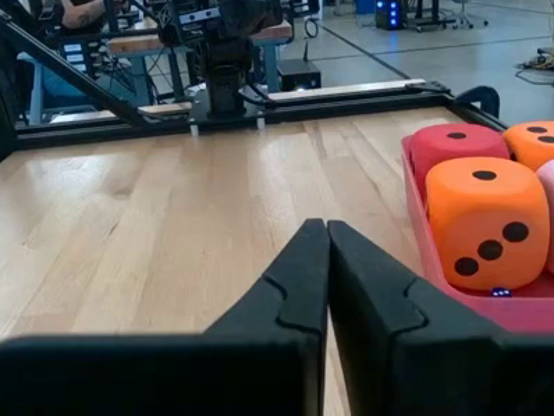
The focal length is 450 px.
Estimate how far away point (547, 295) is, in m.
0.329
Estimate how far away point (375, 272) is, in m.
0.077
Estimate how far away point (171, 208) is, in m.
0.503
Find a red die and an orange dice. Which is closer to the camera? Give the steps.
Red die: at (446, 142), depth ≈ 40.7 cm
Orange dice: at (486, 195), depth ≈ 31.4 cm
Compare the depths: 31.4 < 40.7
Answer: orange dice
